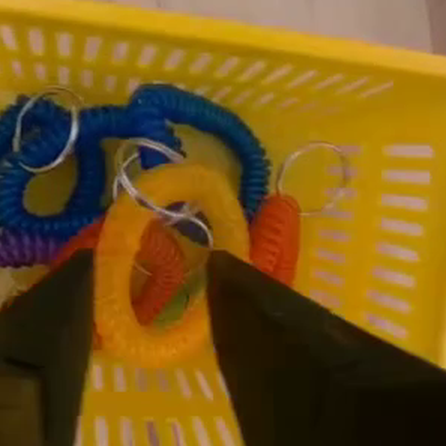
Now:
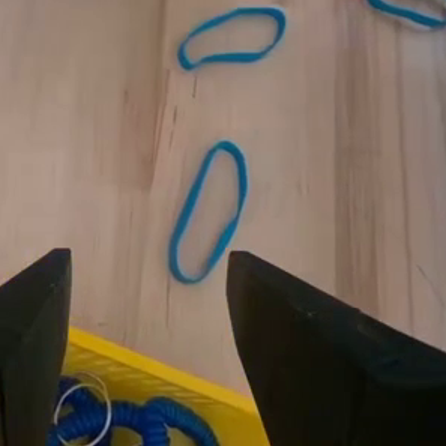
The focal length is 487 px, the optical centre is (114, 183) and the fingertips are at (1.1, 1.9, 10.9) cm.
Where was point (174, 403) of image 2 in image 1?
[176, 90]
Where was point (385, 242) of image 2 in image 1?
out of view
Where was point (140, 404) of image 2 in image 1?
[125, 102]
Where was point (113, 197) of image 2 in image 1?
out of view
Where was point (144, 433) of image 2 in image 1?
[138, 132]
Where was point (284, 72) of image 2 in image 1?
out of view
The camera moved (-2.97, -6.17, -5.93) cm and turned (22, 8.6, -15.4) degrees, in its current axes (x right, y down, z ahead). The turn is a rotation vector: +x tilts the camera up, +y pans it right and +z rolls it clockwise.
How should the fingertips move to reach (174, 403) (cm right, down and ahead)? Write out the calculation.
In image 1: (176, 90)
Lens distortion: small
Corrected for the turn = (176, 90) rotated by (-22, -8.6, 15.4) degrees = (100, 287)
Parallax in y = 287 - 403 = -116 px
Pixels from centre = 287 - 183 = 104 px
Depth = (focal length * move down - pixels from centre * move ahead) / parallax = (487 * (-6.17) - 104 * (-5.93)) / (-116) = (-3004.79 - (-616.72)) / (-116) = -2388.07 / (-116) = 20.6 cm
Right of the camera = (x - centre x) * depth / focal length = (174 - 114) * 20.6 / 487 = 2.5 cm
Down from the camera = (y - centre y) * depth / focal length = (403 - 183) * 20.6 / 487 = 9.3 cm
From the fingertips = (right, down, depth) - fingertips = (2.5, 9.3, 20.6) - (1.1, 1.9, 10.9) = (1.4, 7.4, 9.7) cm
Would closing now pinch that exact spot? no
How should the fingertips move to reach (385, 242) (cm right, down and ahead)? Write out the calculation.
In image 1: out of view, so can't triangulate
Depth by eye ~ 28.1 cm
Right of the camera ~ 15.8 cm
Down from the camera ~ 3.4 cm
From the fingertips = (right, down, depth) - fingertips = (15.8, 3.4, 28.1) - (1.1, 1.9, 10.9) = (14.7, 1.5, 17.2) cm
Would closing now pinch that exact spot? no
